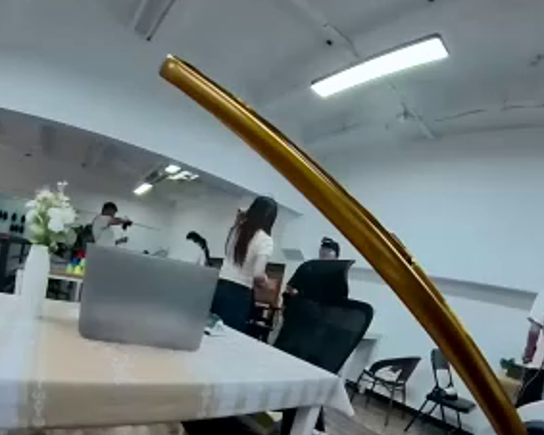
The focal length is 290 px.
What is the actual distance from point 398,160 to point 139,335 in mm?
3798

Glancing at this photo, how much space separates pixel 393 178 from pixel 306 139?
1.309m

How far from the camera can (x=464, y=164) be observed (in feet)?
10.326

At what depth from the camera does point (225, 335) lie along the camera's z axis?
1.048 metres

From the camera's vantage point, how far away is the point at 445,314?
130mm

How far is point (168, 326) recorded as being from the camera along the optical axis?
0.592 m

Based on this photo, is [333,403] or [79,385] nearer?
[79,385]

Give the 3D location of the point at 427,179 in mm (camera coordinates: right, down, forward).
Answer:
(1802, -504, 3388)

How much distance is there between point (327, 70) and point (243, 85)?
0.953 m

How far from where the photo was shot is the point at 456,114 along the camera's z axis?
3.072 metres

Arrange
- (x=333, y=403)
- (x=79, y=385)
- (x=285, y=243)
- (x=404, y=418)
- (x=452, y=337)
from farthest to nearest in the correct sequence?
(x=285, y=243), (x=404, y=418), (x=333, y=403), (x=79, y=385), (x=452, y=337)

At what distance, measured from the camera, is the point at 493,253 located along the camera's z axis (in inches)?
103.81

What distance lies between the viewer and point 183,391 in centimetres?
48.6

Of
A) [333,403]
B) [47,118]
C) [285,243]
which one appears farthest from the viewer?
[285,243]

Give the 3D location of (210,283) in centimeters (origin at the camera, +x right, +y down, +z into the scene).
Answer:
(-13.7, 14.5, 63.0)

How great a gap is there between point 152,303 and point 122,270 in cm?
9.8

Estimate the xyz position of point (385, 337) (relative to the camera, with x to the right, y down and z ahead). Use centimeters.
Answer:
(139.3, 134.7, 318.4)

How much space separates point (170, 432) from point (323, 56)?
11.524ft

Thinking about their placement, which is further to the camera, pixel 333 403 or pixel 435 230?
pixel 435 230

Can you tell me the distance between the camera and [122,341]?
23.05 inches

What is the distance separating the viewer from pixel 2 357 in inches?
13.82

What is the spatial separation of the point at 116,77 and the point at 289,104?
196.3 centimetres

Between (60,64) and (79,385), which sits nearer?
(79,385)
